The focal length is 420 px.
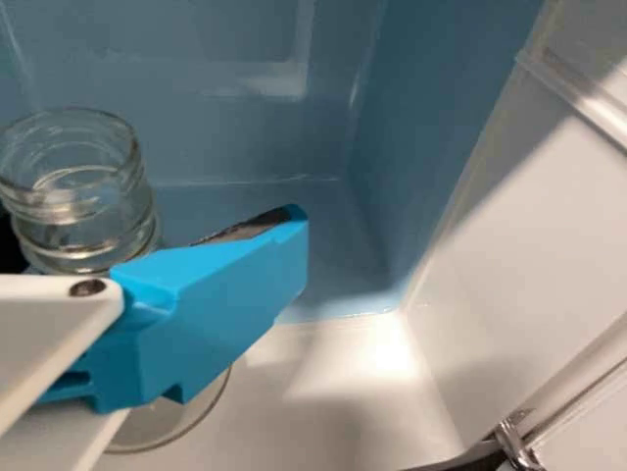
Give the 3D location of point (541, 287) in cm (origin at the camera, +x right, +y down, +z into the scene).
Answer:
(8.6, 1.9, 16.1)

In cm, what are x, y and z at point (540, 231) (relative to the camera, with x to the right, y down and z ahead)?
(8.3, -0.2, 15.5)

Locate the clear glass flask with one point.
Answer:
[73, 187]

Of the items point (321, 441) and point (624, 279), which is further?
point (321, 441)

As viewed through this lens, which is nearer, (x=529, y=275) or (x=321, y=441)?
(x=529, y=275)

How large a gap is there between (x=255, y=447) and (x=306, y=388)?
0.037 meters

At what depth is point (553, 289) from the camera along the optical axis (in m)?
0.157

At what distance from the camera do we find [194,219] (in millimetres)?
282

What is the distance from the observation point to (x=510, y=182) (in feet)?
0.531

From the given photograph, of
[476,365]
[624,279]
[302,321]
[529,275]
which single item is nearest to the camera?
[624,279]

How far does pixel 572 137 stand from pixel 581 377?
0.091m

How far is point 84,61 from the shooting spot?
22.9 cm

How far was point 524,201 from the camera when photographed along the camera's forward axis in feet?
0.519

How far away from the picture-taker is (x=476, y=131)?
0.175 metres

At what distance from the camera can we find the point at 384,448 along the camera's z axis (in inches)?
8.48

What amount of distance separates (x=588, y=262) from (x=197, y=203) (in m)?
0.227

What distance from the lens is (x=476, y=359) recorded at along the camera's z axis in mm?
200

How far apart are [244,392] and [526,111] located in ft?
0.585
